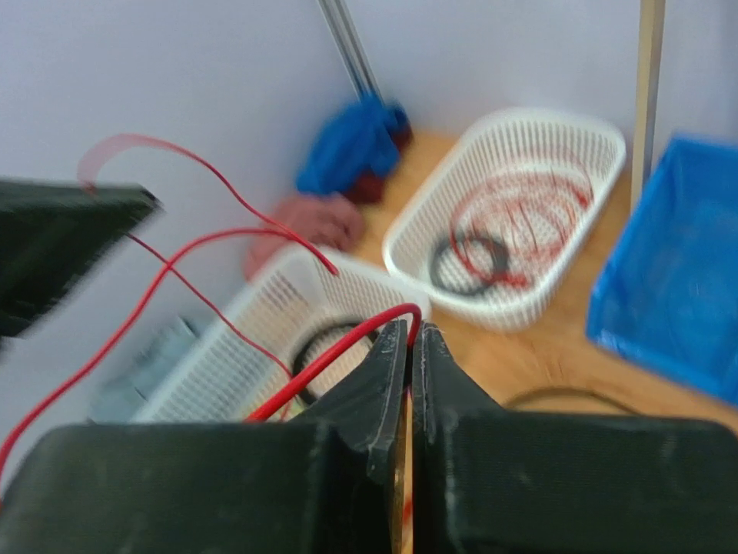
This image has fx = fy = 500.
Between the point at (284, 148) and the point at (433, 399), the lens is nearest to the point at (433, 399).
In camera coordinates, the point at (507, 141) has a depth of 78.8 centimetres.
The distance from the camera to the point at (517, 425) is 3.3 centimetres.
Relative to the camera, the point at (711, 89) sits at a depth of 55.1 centimetres.
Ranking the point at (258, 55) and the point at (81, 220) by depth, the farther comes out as the point at (258, 55).
